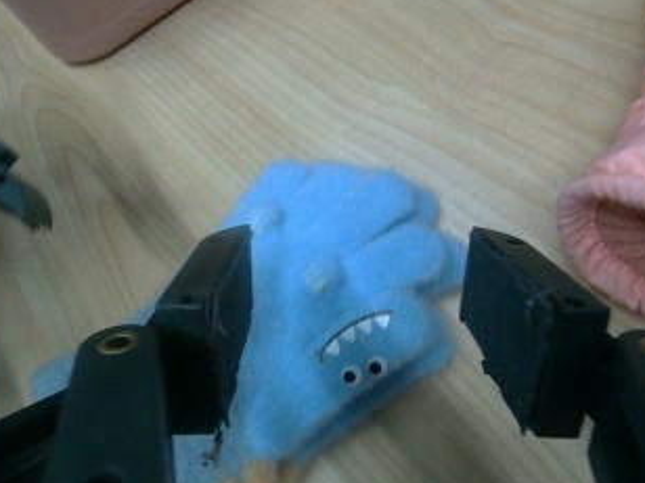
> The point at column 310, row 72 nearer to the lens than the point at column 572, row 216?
No.
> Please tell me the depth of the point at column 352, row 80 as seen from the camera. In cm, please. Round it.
21 centimeters.
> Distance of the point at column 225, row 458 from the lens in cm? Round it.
13 centimeters.
